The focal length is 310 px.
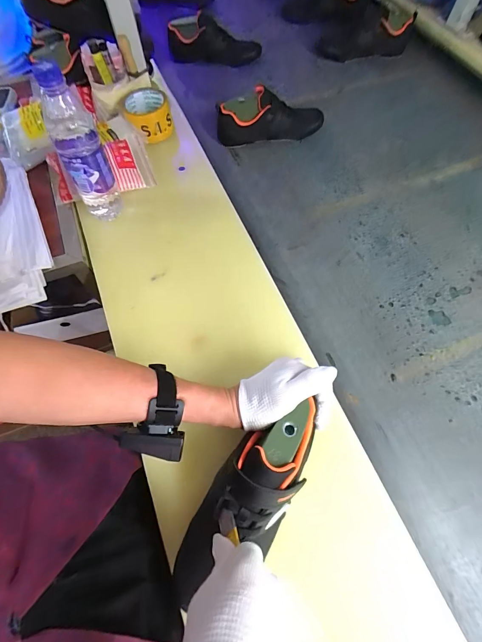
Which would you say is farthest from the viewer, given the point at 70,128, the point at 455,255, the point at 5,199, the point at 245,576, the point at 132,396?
the point at 455,255

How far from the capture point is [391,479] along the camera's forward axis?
44.5cm

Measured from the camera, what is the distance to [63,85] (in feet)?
1.265

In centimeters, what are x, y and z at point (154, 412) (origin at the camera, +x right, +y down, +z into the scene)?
(-8.9, 9.3, 31.9)

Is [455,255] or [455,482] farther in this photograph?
[455,255]

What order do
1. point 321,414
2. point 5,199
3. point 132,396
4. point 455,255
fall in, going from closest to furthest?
point 132,396 < point 321,414 < point 5,199 < point 455,255

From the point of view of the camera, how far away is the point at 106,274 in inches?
21.49

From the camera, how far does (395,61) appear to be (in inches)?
36.51

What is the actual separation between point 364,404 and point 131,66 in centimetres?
77.0

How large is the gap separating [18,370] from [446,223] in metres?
0.765

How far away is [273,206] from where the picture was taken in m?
0.637

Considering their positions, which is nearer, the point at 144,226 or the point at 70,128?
the point at 70,128

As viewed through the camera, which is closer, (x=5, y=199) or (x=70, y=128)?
(x=70, y=128)

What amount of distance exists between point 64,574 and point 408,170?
2.938 ft

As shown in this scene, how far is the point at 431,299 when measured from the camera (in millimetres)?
565

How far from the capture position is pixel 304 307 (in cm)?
55.1

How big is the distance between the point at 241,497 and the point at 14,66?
1.179m

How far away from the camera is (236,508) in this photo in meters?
0.314

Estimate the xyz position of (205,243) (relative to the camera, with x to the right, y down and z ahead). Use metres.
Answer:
(-0.062, -0.138, 0.557)

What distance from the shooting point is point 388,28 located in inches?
35.16

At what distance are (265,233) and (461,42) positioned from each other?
0.897 meters

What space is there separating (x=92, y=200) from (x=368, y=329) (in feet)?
1.732

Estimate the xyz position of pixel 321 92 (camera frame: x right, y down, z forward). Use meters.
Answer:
(0.217, -0.613, 0.836)
